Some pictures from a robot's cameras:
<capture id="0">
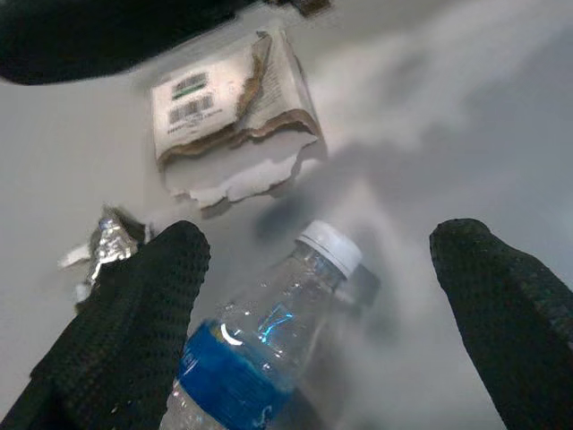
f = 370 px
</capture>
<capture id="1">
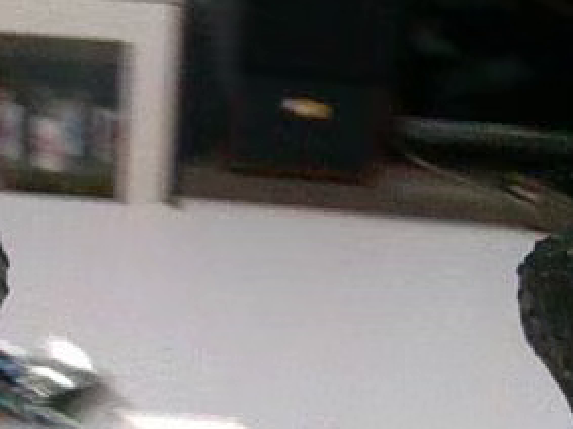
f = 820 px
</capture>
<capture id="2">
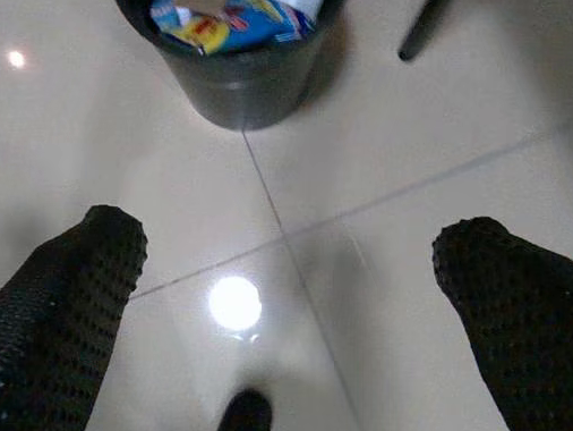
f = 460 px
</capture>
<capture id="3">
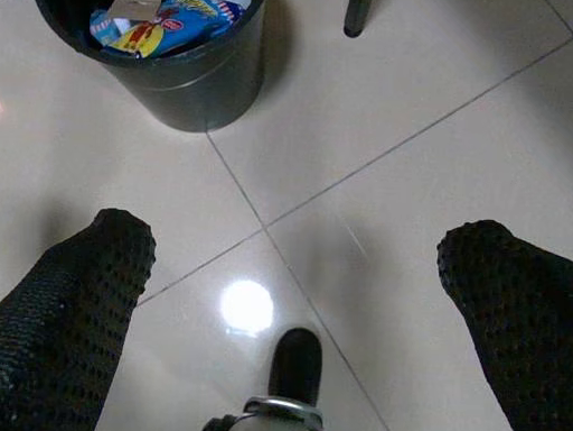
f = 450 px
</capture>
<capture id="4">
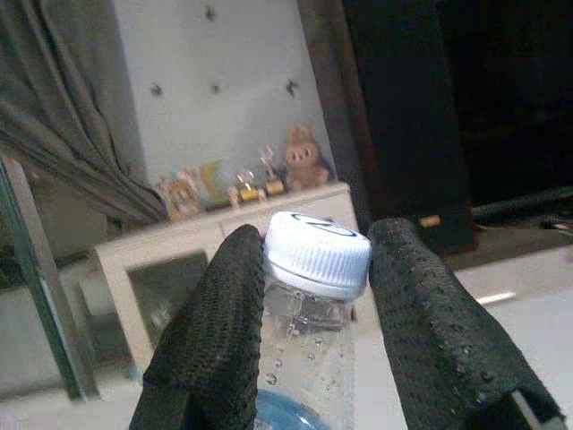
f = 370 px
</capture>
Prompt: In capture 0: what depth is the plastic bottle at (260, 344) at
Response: 146 mm

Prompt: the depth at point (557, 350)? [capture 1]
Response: 102 mm

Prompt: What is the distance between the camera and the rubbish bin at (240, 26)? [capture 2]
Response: 464 mm

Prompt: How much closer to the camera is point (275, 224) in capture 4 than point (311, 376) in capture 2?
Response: 547 mm

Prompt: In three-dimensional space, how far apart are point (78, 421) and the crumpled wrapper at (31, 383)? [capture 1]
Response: 31 mm

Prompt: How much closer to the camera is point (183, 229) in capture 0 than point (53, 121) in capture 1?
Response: 1111 mm

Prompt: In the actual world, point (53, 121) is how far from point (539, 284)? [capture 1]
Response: 1174 mm

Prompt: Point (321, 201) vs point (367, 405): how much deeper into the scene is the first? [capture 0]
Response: 32 mm

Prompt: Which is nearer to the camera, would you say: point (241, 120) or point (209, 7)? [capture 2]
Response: Point (209, 7)

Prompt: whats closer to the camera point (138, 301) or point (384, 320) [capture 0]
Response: Point (138, 301)

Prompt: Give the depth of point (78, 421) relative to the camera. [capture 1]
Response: 371 mm

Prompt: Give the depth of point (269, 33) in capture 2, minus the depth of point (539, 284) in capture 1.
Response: 367 mm

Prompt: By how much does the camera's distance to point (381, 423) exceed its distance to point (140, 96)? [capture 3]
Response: 85 mm

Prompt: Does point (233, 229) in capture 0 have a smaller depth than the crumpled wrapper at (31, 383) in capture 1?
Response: Yes

